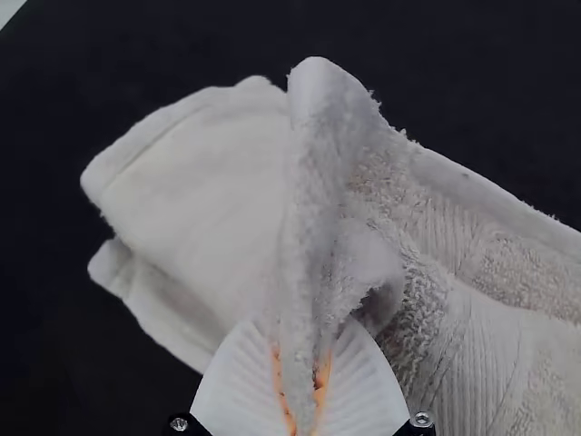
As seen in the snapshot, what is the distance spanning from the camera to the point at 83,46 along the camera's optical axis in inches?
13.21

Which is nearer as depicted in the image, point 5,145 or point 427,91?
point 427,91

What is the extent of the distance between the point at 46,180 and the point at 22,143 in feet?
0.192

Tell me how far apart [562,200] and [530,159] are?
0.95 inches

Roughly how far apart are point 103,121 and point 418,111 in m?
0.191

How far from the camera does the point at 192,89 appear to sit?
27.4cm

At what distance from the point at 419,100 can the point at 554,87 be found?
0.234 feet

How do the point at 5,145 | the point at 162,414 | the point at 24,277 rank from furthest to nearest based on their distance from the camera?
the point at 5,145 > the point at 24,277 > the point at 162,414

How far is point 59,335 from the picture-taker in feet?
0.755

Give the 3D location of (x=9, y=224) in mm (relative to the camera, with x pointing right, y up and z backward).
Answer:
(-190, 3, -278)

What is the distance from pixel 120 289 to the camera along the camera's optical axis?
21.3 centimetres

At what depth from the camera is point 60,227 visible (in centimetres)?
26.1

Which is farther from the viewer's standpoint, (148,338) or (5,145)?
(5,145)

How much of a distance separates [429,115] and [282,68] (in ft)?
0.285

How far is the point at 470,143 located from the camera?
20.8 cm

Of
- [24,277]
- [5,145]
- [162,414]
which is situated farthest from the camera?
[5,145]

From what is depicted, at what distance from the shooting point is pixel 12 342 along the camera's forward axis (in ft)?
0.784

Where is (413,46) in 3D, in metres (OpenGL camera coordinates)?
(0.061, 0.095, -0.240)

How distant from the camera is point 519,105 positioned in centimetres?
20.8

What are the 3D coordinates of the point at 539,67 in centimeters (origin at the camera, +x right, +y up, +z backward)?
(12.3, 8.2, -21.2)

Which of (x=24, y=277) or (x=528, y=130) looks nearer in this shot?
(x=528, y=130)

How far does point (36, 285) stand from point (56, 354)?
4.7 centimetres

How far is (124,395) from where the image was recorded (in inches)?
8.07
